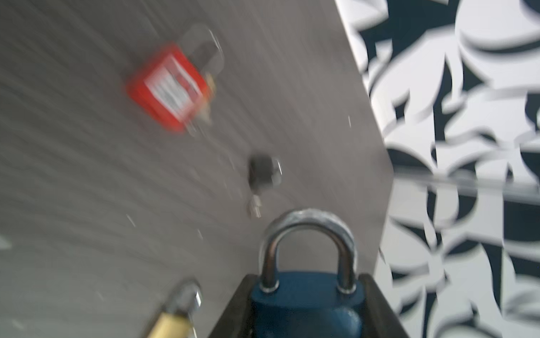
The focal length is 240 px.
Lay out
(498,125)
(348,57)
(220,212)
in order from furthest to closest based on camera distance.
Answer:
(498,125)
(348,57)
(220,212)

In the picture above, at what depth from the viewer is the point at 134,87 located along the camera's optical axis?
0.588 feet

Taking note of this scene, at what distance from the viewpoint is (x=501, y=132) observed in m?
0.493

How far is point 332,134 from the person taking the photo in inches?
16.67

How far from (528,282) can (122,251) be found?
81.5 cm

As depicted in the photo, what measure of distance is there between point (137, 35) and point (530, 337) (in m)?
0.853

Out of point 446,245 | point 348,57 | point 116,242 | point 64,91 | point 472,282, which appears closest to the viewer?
point 64,91

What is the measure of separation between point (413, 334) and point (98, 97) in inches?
30.82

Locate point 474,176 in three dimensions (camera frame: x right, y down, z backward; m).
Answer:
(0.630, 0.022, -0.650)

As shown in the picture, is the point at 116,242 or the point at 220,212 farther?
the point at 220,212

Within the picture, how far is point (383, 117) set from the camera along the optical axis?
0.626m

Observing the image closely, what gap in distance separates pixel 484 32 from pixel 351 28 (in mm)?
238

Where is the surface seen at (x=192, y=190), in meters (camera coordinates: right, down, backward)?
(-0.069, 0.017, -0.237)

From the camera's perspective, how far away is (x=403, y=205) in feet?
2.477

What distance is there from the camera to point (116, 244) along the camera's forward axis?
7.80 inches

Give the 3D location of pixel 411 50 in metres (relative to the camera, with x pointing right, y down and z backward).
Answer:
(0.293, -0.229, -0.440)

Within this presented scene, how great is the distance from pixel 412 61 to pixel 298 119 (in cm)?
32.0

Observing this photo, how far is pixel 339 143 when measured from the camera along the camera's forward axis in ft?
1.454

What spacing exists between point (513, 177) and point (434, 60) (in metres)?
0.450

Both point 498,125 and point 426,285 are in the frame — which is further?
point 426,285

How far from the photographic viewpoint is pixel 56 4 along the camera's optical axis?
6.32 inches

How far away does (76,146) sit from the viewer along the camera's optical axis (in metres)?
0.176

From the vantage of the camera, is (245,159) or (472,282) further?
(472,282)
